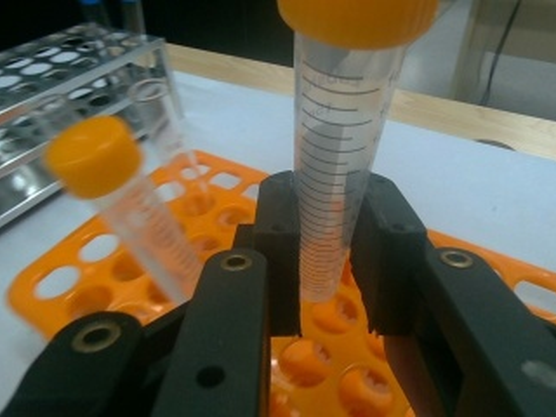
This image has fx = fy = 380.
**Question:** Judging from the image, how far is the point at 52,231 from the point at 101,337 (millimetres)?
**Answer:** About 236 mm

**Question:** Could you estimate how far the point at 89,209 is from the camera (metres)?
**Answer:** About 0.276 m

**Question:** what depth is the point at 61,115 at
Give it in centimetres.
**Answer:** About 28.1 cm

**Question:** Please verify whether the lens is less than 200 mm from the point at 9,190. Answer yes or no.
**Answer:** No

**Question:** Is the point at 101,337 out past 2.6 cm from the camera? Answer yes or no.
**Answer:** Yes

